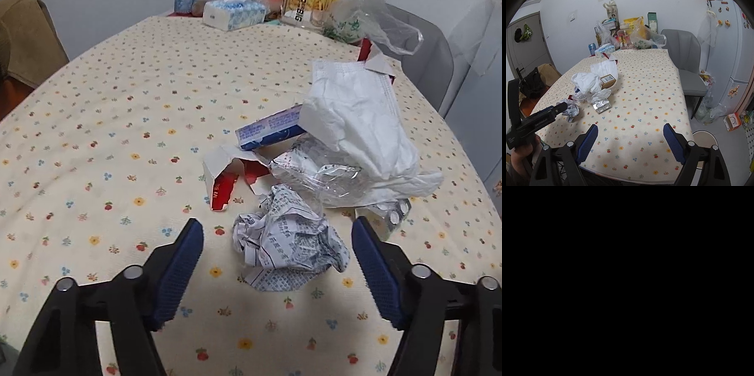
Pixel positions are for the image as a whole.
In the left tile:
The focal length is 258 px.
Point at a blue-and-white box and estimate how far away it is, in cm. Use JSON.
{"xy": [268, 132], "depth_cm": 19.9}
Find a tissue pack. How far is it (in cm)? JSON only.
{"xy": [234, 11], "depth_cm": 50.4}
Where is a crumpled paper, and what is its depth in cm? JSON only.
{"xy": [289, 243], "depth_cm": 11.1}
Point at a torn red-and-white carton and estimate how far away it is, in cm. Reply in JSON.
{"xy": [226, 180], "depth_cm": 20.3}
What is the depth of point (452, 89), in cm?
115.5
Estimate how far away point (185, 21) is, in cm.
56.4
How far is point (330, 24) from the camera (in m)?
0.57
